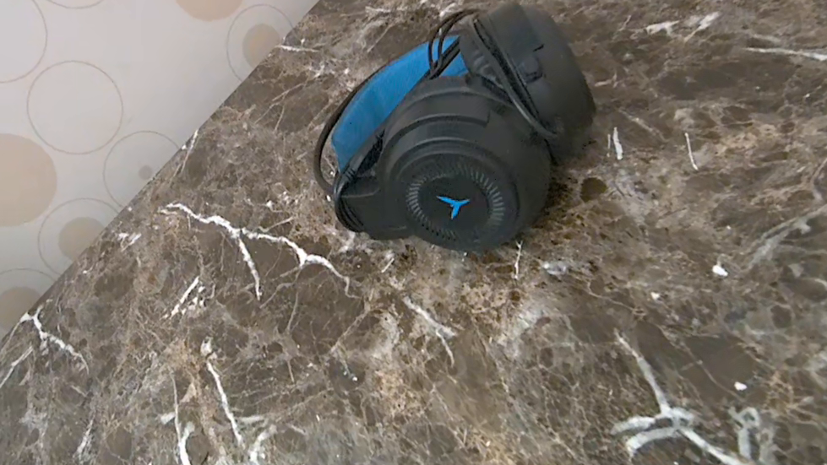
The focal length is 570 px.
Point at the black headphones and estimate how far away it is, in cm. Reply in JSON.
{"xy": [455, 131], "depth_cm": 30.2}
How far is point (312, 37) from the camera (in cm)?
67.8
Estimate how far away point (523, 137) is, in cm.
30.3
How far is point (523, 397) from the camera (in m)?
0.297
